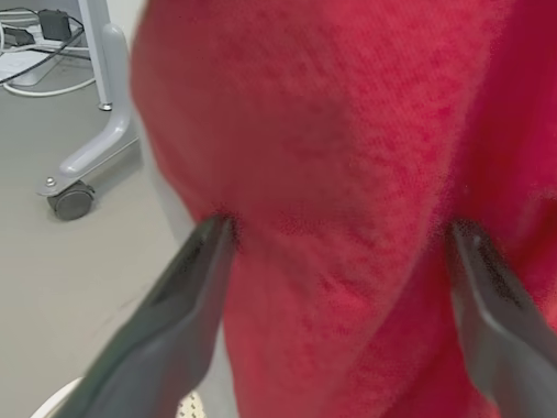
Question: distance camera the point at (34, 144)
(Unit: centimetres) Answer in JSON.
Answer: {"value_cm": 100.9}

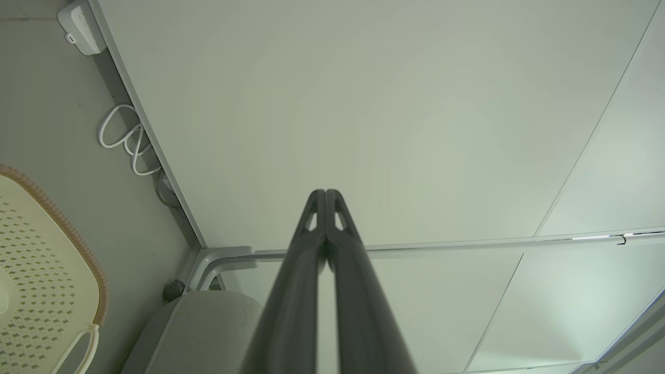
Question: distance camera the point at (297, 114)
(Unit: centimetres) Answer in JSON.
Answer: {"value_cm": 61.9}

